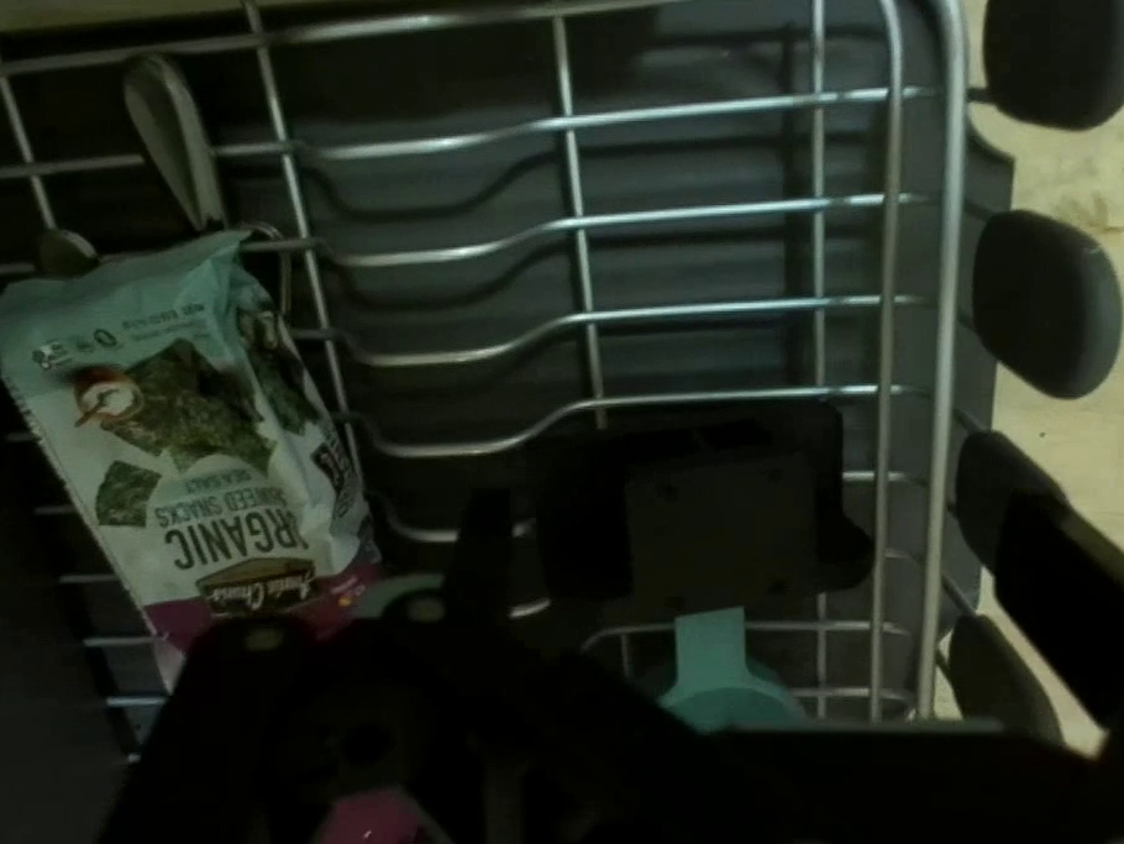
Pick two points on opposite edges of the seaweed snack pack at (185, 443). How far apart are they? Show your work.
Real size ≈ 8.4 cm
Edges: (70, 495), (314, 385)
Size in pixels = √((314 - 70)² + (495 - 385)²) = 268 px
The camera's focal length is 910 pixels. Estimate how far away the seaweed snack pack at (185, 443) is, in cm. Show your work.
Depth = focal length · real size / size in pixels = 910 · 8.4 / 268 = 28.5 cm
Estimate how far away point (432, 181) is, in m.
0.297
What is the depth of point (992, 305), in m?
0.232
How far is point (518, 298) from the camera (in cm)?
31.4
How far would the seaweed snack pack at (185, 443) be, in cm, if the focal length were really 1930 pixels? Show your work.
Depth = focal length · real size / size in pixels = 1930 · 8.4 / 268 = 60.5 cm
